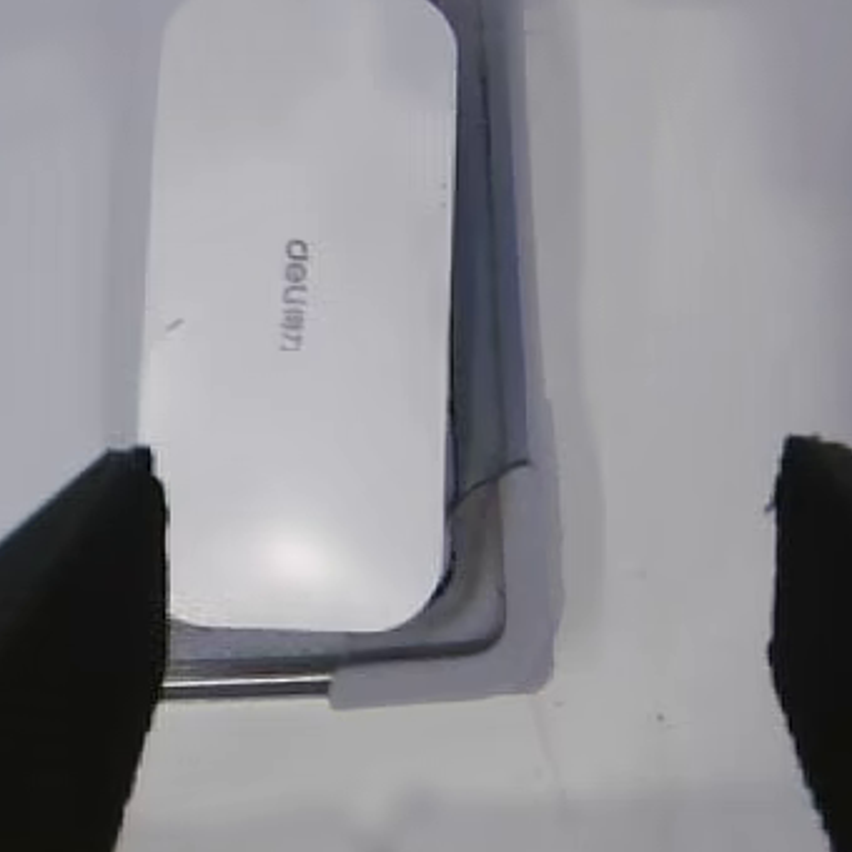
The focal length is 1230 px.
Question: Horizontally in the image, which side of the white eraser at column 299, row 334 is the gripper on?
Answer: right

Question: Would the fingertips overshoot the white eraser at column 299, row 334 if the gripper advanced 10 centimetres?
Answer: no

